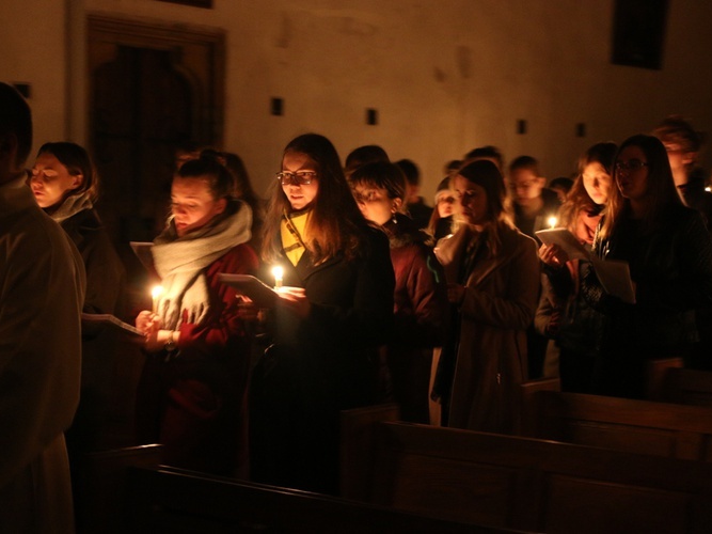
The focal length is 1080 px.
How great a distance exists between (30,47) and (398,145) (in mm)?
3871

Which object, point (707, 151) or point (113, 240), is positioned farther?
point (707, 151)

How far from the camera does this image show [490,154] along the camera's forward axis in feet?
23.2

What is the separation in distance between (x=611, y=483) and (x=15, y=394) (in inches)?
58.7

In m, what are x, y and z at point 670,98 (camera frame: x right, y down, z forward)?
(3.83, -2.05, 13.17)

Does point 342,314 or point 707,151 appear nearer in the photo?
point 342,314

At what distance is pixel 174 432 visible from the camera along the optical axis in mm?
4132

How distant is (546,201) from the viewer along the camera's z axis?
804cm

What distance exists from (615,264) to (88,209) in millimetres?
2269

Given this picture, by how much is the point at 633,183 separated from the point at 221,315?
5.91 feet

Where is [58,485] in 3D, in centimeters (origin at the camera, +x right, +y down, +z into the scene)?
(-69, 51, 251)

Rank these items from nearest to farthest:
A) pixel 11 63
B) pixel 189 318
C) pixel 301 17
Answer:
pixel 189 318 → pixel 11 63 → pixel 301 17

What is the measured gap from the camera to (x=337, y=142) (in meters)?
10.1

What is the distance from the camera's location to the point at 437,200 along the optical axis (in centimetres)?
704

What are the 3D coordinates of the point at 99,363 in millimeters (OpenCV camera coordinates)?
(-1120, 423, 4716)

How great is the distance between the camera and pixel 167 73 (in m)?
9.27

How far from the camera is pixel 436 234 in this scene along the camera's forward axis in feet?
22.7

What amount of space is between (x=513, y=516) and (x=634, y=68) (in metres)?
10.7

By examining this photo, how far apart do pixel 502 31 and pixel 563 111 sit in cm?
131

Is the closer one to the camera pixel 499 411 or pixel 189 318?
pixel 189 318

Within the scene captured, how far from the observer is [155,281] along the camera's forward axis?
14.3 feet

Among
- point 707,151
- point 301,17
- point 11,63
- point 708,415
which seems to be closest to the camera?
point 708,415

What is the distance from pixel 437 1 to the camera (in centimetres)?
1081
